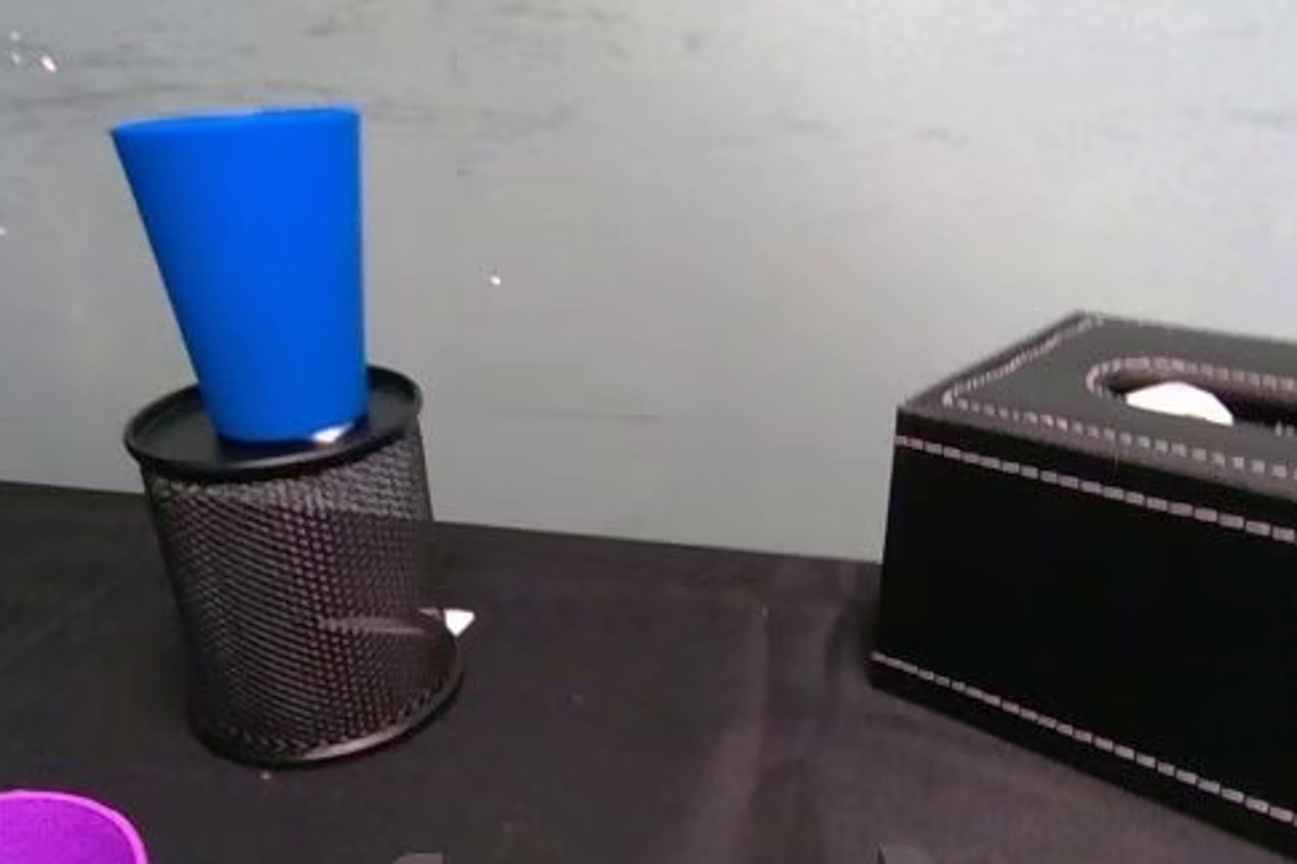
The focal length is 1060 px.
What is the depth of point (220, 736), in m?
0.32
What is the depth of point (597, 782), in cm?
30.1
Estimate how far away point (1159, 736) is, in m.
0.28
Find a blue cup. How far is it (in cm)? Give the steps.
Pixel: (244, 193)
Edge pixels: (234, 114), (248, 440)
Size in pixels = √((248 - 234)² + (440 - 114)²) = 326 px
Physical size ≈ 8.4 cm
Distance = focal length · physical size / size in pixels = 1060 · 8.4 / 326 = 27.3 cm
